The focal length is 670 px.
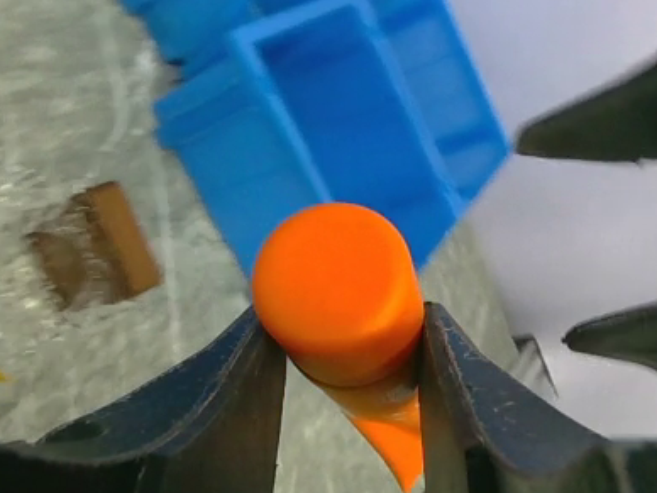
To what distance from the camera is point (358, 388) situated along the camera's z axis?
0.134 m

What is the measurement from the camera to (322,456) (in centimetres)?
52.9

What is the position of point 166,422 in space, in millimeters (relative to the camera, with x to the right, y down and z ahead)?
(-19, 21, 82)

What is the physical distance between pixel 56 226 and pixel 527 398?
0.297 m

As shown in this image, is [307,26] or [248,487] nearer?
[248,487]

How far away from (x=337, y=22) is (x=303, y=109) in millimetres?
85

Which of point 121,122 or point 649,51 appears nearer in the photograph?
point 121,122

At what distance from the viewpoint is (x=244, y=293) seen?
506 mm

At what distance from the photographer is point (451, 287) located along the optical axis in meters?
0.738

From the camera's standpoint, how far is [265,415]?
4.62 inches

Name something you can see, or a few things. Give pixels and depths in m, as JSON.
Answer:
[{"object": "cap", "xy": [339, 285], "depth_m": 0.116}]

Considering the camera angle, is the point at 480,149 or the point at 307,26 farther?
the point at 480,149

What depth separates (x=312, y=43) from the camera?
0.533 meters

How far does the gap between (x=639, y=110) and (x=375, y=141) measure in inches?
12.67

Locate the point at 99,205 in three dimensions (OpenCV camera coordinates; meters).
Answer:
(-0.113, -0.020, 0.337)

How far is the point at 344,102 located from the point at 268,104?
0.154m

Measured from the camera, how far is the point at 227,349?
0.363 ft

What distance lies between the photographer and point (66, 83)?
43.2 centimetres
